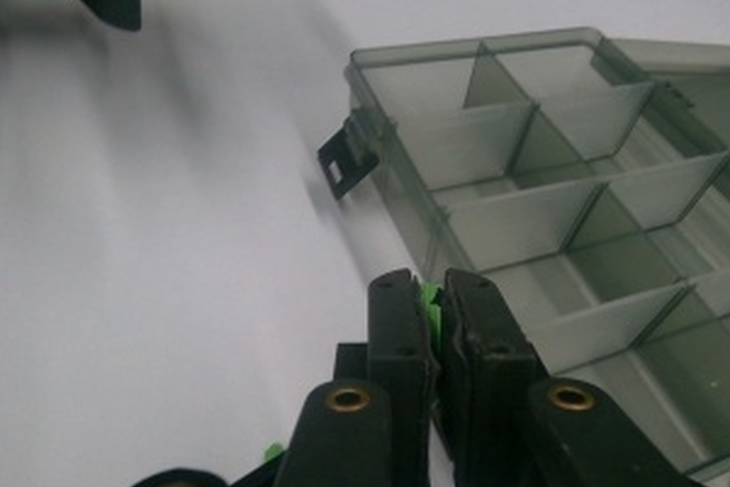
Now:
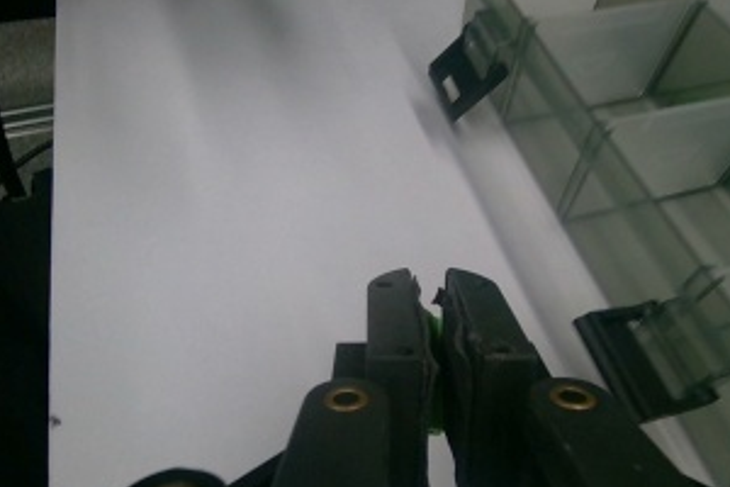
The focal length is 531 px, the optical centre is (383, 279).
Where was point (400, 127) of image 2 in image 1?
[293, 204]
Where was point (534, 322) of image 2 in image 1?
hidden
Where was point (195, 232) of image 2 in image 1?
[101, 302]
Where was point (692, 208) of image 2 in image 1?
[539, 272]
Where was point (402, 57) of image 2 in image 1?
[300, 141]
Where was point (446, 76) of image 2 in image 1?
[331, 161]
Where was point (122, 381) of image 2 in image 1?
[22, 441]
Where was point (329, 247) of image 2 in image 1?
[223, 313]
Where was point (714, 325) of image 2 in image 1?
hidden
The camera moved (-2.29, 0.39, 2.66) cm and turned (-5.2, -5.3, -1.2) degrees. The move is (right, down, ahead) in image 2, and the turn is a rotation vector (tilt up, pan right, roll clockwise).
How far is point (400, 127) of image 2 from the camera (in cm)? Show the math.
Match in image 1: (293, 204)
Lens distortion: small
Without the rotation = (293, 204) rotated by (5.2, 5.3, 1.2) degrees = (344, 154)
Disparity in x = 344 - 400 = -56 px
Pixels from centre = 344 - 383 = -39 px
Depth = (focal length · move right - pixels from centre · move ahead) / disparity = (531 · (-2.29) - (-39) · 2.66) / (-56) = (-1215.99 - (-103.74)) / (-56) = -1112.25 / (-56) = 19.9 cm
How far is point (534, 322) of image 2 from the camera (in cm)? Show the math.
Match in image 1: hidden, so can't triangulate
Depth ≈ 15.8 cm
